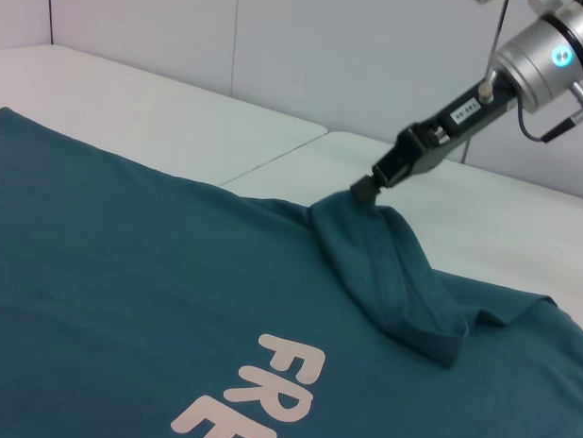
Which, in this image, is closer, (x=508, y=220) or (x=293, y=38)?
(x=508, y=220)

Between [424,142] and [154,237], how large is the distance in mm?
244

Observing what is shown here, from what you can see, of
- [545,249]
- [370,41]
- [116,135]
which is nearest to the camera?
[545,249]

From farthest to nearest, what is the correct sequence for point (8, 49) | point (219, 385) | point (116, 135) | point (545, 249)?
point (8, 49), point (116, 135), point (545, 249), point (219, 385)

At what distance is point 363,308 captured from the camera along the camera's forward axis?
439 mm

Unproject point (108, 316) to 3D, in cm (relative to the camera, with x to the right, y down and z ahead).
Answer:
(-12.4, 6.6, 39.1)

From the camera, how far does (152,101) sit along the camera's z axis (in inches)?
33.67

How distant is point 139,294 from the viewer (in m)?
0.42

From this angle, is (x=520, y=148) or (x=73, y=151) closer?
(x=73, y=151)

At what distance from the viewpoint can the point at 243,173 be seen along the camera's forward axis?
0.66 meters

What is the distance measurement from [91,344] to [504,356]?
280 millimetres

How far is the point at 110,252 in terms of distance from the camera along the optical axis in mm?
464

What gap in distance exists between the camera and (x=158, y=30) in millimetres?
965

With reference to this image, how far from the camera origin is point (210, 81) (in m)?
0.95

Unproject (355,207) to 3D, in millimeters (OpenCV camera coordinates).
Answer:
(59, -11, 533)

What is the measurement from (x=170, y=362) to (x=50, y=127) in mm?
446

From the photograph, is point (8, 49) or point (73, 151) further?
point (8, 49)

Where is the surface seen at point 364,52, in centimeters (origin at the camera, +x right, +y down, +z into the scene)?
(10.3, -23.4, 81.3)

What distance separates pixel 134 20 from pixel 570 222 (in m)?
0.75

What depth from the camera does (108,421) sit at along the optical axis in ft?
1.02

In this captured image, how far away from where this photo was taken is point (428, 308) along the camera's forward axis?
0.45 meters

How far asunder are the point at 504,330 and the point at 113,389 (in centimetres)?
28.0

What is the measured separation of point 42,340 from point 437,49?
2.006ft
